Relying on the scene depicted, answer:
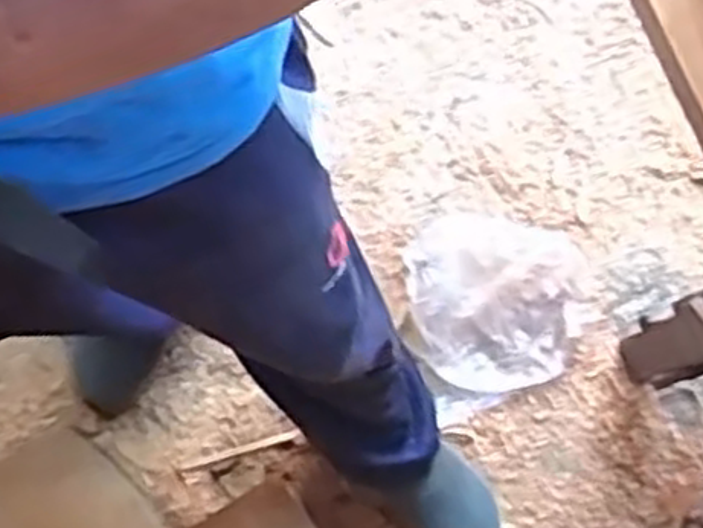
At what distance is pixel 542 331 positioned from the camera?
1.303m

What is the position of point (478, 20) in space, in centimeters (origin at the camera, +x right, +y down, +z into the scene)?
(16.5, -31.8, 138.5)

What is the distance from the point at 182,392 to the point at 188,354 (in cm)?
4.8

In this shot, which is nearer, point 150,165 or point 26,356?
point 150,165

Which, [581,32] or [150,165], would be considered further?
[581,32]

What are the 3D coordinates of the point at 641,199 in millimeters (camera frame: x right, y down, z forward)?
(371, -83, 1357)

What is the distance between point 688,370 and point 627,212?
250mm

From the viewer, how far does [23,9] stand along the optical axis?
25.4 cm

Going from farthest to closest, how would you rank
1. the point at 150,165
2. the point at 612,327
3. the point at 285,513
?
the point at 612,327 > the point at 285,513 > the point at 150,165

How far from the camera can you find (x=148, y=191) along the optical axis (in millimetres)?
524

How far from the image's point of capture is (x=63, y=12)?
25.9 centimetres

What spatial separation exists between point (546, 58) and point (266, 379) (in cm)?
61.4

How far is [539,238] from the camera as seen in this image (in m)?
1.318

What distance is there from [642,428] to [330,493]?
39.1cm

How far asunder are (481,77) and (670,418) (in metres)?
0.494

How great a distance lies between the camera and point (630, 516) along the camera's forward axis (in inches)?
50.18

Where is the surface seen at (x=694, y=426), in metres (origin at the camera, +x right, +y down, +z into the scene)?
(0.424, 0.201, 1.304)

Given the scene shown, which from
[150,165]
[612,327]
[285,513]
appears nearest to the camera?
[150,165]

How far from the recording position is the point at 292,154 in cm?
61.3

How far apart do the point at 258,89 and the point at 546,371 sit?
84.8 centimetres

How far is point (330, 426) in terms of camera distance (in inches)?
41.58

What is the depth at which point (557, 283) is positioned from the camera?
1300mm

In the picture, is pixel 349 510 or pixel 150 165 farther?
pixel 349 510
